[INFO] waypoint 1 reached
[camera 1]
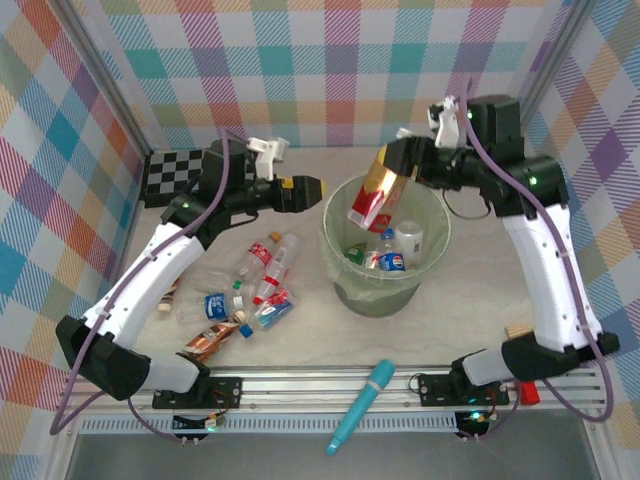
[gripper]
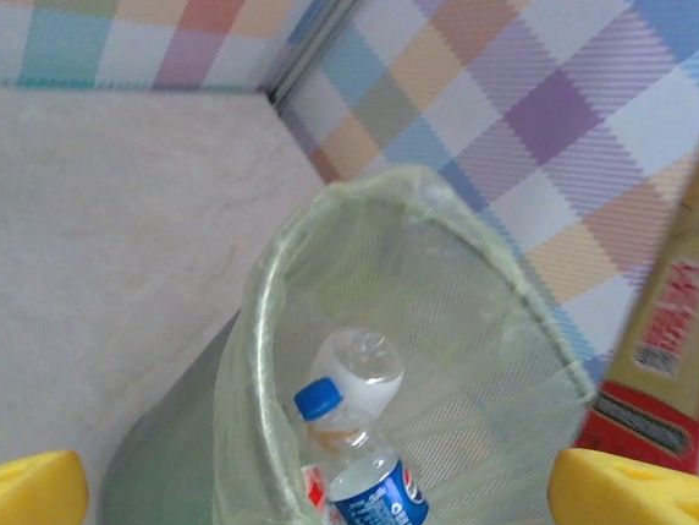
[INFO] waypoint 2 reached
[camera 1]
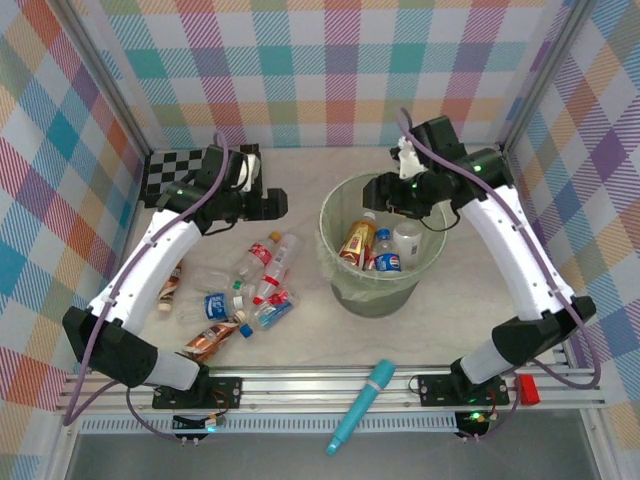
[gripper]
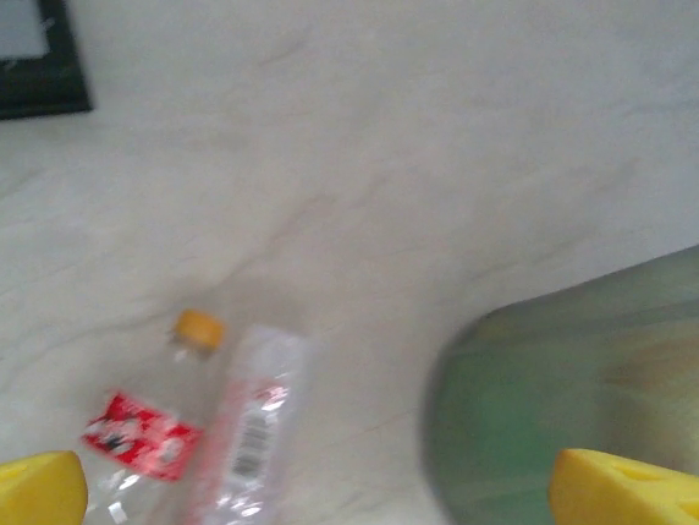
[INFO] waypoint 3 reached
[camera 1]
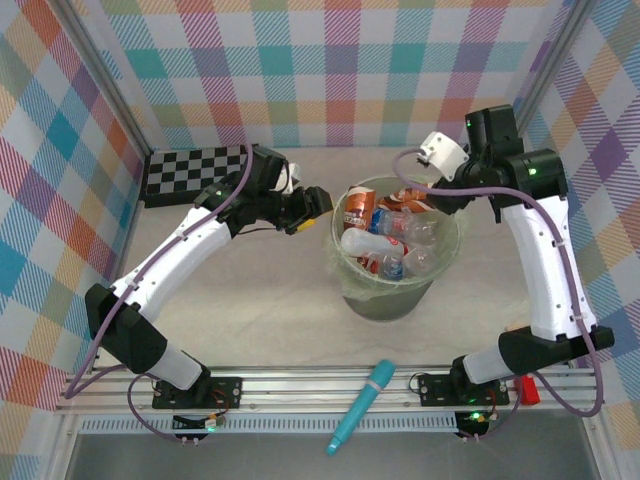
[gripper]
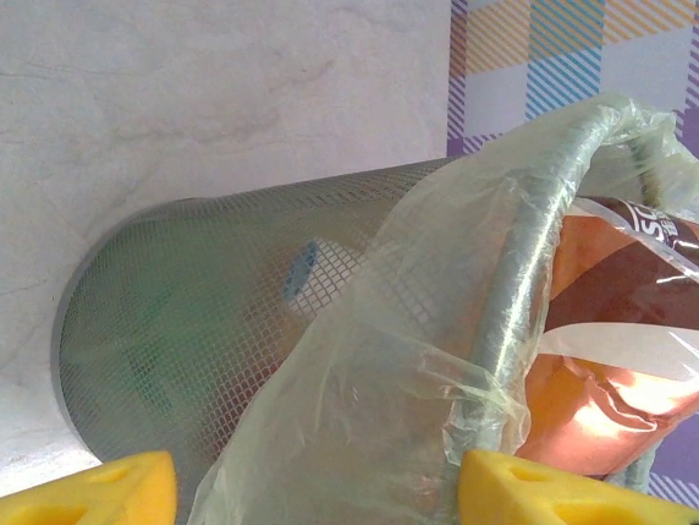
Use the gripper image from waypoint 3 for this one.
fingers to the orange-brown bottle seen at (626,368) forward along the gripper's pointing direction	1.9 cm.
